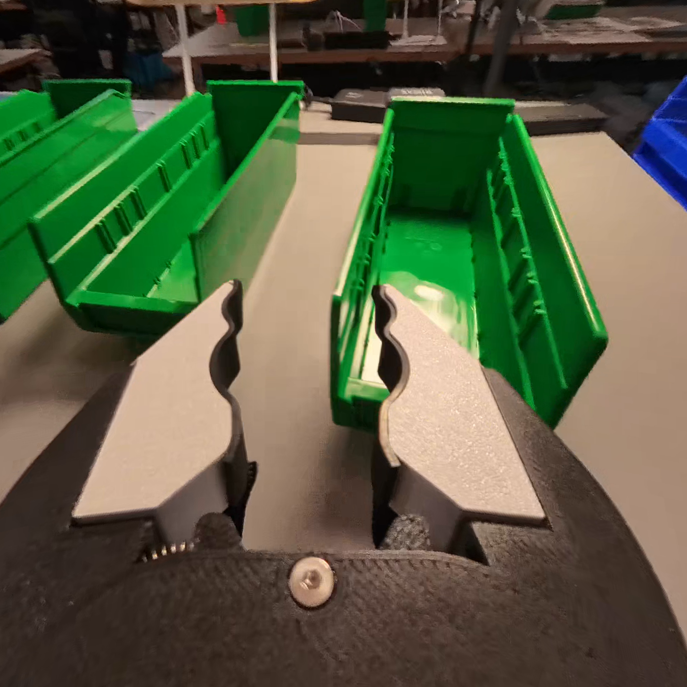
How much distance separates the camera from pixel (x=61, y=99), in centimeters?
About 38.9 centimeters
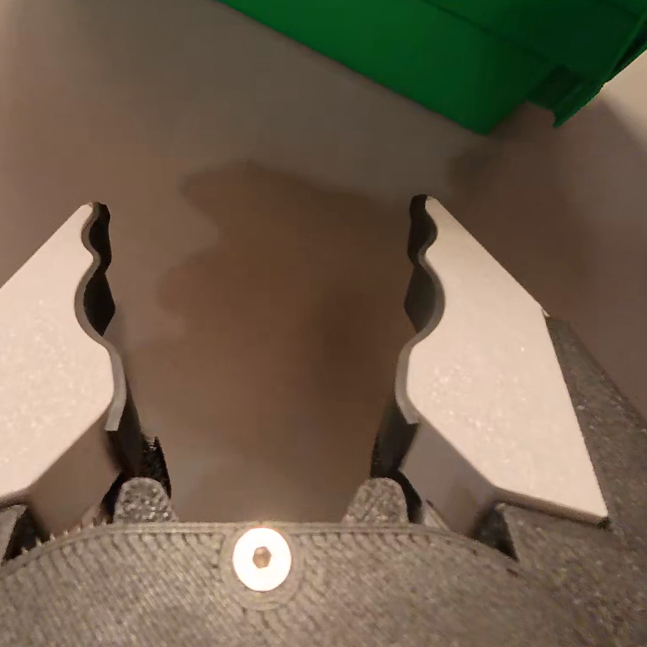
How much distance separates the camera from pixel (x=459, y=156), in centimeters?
About 21.4 centimeters
